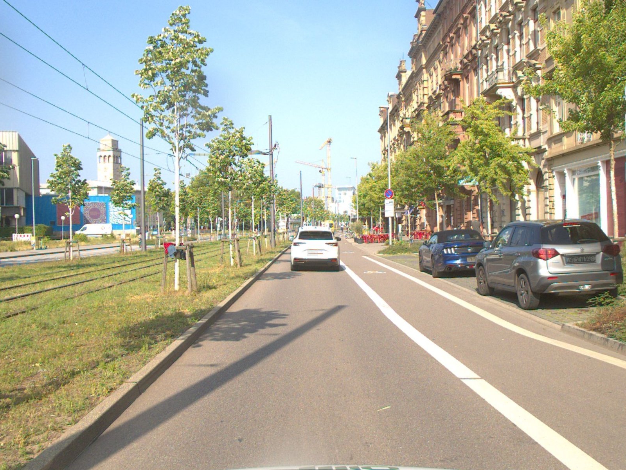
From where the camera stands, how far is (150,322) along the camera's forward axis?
964 centimetres

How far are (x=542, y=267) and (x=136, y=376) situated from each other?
26.0 feet

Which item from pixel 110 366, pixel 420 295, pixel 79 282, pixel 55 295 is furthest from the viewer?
pixel 79 282

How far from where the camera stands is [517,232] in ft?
42.2

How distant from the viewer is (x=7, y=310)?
12717 mm

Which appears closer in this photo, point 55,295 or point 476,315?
point 476,315

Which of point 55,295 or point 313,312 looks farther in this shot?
point 55,295

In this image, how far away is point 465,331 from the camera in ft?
31.3

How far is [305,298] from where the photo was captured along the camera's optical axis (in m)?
13.5

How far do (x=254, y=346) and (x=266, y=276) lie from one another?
1082cm

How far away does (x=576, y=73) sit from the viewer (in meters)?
15.0

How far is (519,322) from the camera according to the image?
10486 millimetres

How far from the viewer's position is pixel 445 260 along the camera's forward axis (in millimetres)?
18926

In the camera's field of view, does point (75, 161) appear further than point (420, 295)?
Yes

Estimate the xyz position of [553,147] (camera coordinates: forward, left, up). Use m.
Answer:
(29.42, -11.25, 3.90)

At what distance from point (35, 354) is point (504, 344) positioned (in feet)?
19.9

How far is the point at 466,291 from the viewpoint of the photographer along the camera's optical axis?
1482cm

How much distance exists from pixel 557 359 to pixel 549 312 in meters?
3.78

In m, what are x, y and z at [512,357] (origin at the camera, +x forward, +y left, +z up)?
(7.67, -2.43, -1.42)

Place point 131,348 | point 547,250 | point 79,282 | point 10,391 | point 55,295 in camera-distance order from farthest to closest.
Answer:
point 79,282, point 55,295, point 547,250, point 131,348, point 10,391

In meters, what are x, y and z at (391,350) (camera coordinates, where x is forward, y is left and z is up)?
(8.14, -1.01, -1.41)

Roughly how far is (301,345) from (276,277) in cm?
1036

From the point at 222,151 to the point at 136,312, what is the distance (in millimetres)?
13168
